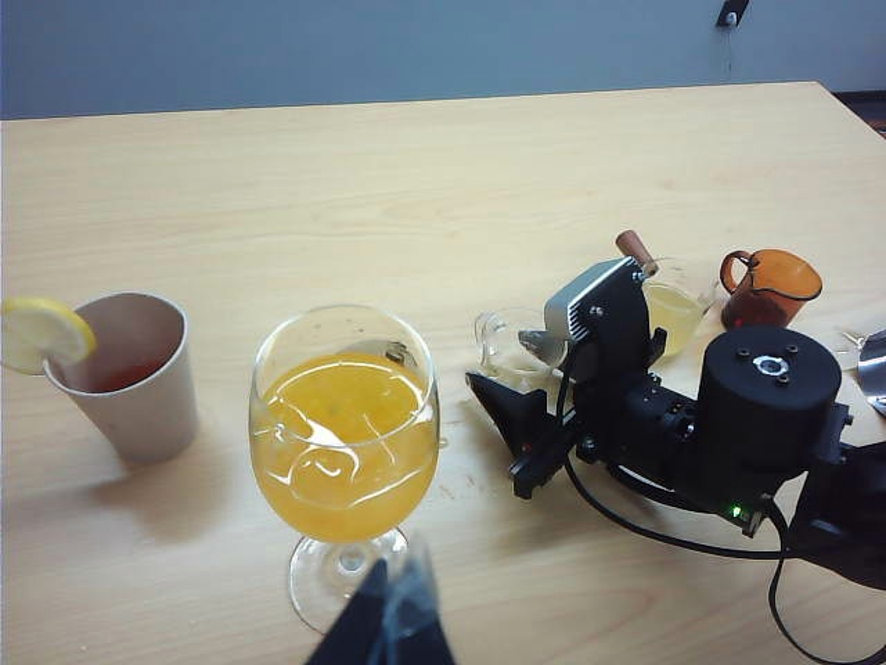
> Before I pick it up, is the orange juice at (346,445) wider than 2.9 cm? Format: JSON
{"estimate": true}
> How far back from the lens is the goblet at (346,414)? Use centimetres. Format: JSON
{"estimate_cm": 25.1}
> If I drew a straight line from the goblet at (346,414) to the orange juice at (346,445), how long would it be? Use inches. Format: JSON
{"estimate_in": 0.9}
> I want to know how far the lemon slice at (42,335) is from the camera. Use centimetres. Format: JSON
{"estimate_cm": 33.8}
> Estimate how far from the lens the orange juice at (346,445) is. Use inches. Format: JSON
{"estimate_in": 9.0}
